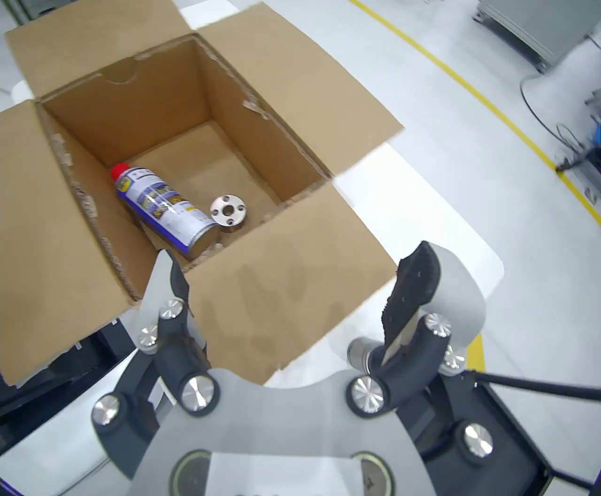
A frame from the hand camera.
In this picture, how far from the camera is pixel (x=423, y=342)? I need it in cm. 7
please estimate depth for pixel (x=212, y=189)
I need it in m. 0.40
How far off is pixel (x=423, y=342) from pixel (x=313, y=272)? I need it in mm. 154
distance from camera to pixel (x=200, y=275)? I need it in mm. 209
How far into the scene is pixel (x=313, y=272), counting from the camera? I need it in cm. 22
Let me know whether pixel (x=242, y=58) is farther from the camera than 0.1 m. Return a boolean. True
